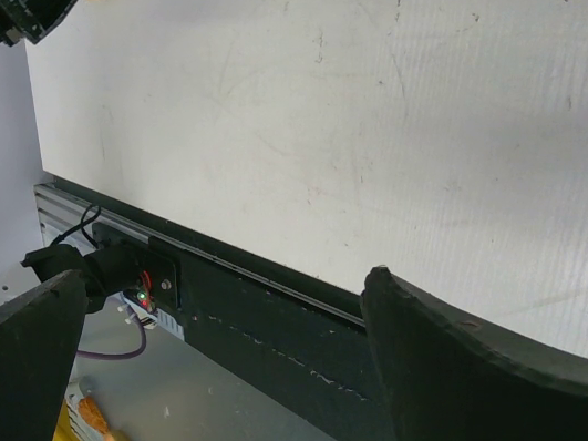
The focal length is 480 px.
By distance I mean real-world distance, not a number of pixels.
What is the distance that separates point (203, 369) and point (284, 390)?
14.4 centimetres

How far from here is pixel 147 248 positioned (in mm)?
614

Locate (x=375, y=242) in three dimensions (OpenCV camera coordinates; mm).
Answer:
(64, 17, 400)

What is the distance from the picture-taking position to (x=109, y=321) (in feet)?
2.471

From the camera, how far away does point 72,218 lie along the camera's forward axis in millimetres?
742

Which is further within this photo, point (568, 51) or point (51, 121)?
point (51, 121)

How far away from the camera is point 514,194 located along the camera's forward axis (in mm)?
327

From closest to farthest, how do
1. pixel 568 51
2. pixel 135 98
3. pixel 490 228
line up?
pixel 568 51, pixel 490 228, pixel 135 98

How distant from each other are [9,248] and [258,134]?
0.618 meters

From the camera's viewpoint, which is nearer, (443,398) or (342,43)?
(443,398)

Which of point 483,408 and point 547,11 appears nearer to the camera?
point 483,408

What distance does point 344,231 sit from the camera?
16.34 inches

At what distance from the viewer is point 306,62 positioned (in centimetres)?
39.5

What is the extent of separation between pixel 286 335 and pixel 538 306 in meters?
0.238

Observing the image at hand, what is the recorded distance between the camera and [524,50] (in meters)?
0.302

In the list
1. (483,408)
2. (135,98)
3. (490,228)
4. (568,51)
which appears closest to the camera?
(483,408)

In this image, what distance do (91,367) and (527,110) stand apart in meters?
0.826

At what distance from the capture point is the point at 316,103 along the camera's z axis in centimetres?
39.9

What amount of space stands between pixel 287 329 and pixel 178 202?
0.193 m

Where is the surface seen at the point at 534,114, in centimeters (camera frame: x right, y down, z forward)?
(14.3, -6.4, 30.9)

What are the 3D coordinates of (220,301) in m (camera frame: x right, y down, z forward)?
(-0.086, 0.094, 0.549)

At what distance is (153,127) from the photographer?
0.543m

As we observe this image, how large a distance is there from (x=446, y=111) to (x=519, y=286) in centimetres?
12.7
